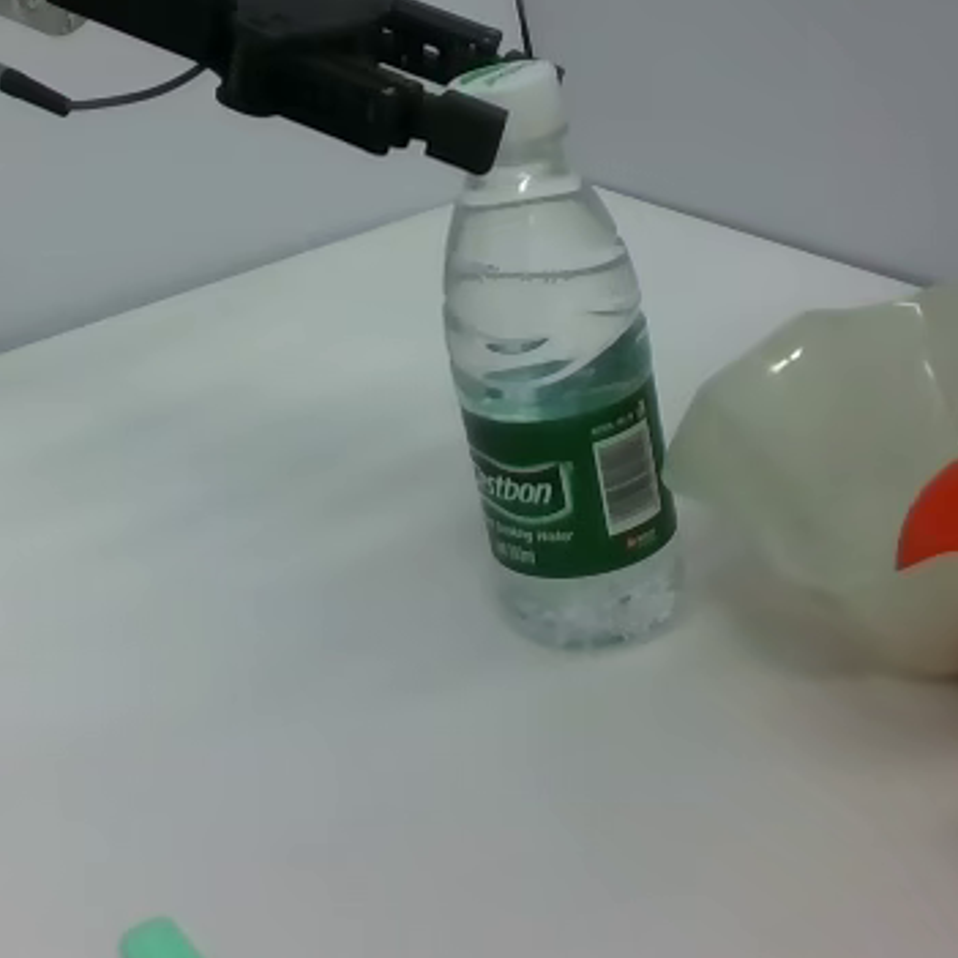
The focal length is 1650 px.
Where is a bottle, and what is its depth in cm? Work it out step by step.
Location: (563, 410)
Edge pixels: (493, 67), (608, 645)
Span in pixels = √((608 − 493)² + (645 − 67)²) = 589 px
Physical span ≈ 17.8 cm
Distance = focal length × physical span ÷ span in pixels = 1650 × 17.8 ÷ 589 = 49.9 cm
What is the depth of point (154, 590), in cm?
60.9
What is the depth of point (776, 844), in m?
0.413
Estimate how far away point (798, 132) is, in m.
0.763
